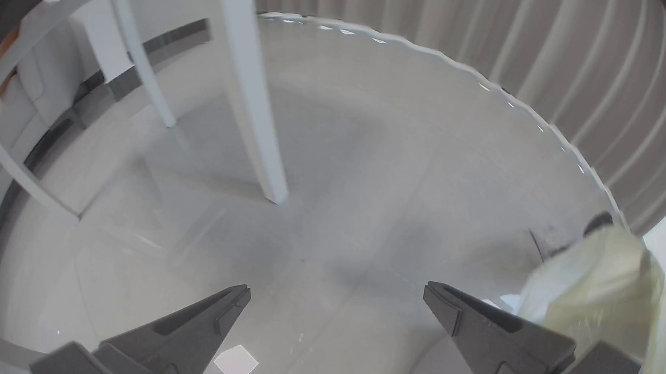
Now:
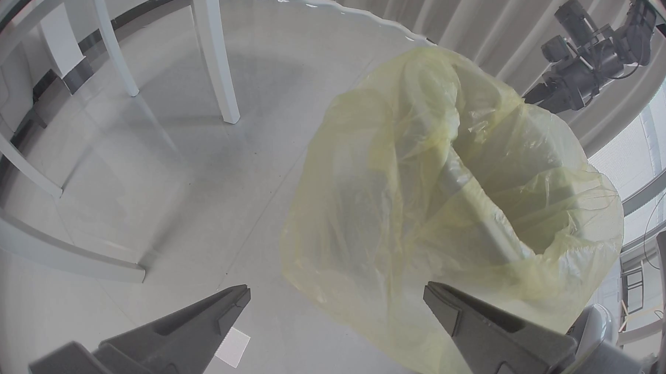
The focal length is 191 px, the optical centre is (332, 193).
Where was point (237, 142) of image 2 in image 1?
[280, 235]
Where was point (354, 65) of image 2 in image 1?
[436, 125]
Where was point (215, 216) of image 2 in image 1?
[238, 342]
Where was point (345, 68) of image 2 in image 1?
[426, 128]
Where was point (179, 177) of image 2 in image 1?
[198, 270]
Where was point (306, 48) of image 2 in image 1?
[378, 95]
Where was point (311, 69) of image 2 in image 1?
[385, 126]
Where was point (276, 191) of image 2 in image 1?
[325, 327]
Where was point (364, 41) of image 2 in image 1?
[442, 90]
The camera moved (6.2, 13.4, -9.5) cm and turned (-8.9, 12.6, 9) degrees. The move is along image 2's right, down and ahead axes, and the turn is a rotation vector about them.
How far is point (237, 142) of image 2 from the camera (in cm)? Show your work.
Same point in image 1: (280, 235)
Lens distortion: too large to triangulate
Estimated depth ≈ 34.0 cm
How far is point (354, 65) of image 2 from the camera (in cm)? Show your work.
Same point in image 1: (436, 125)
Lens distortion: too large to triangulate
Estimated depth ≈ 54.5 cm
